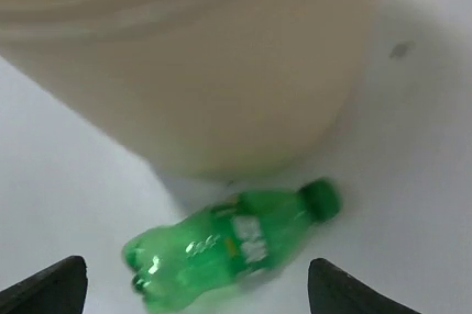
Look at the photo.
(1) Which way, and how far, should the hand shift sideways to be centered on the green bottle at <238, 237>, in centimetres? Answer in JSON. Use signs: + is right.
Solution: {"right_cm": 2.2}
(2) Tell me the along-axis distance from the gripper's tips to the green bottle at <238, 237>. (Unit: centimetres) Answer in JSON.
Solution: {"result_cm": 8.7}
